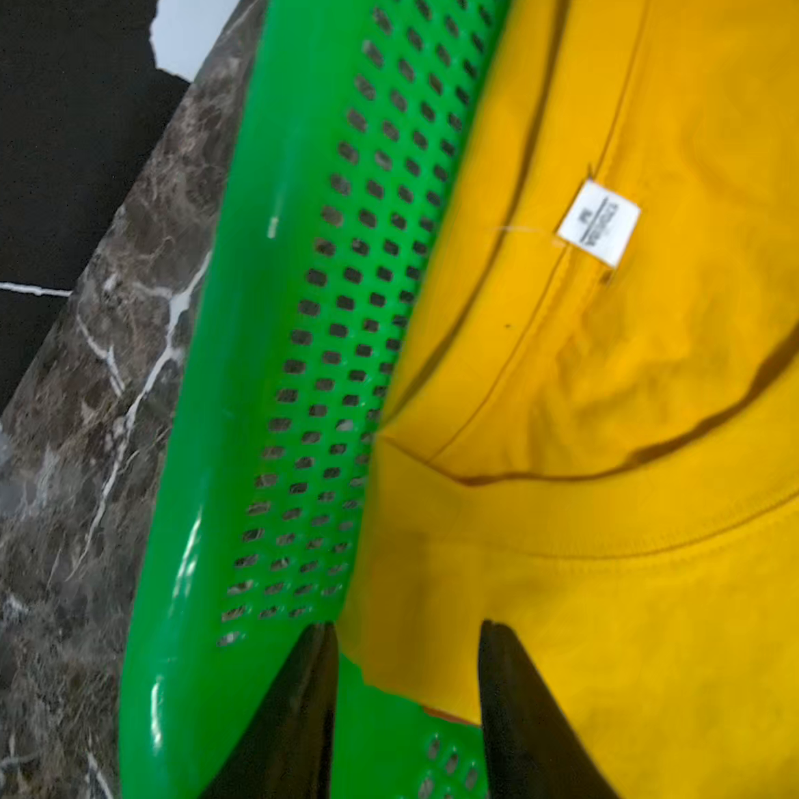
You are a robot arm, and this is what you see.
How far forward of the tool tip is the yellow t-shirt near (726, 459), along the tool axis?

Approximately 3.4cm.

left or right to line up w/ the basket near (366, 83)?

Left.

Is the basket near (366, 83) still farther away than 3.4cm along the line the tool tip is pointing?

Yes.

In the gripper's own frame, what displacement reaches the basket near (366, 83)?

1.1cm left; 9.9cm up; 7.1cm forward.

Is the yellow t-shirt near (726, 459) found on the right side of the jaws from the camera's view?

Yes.

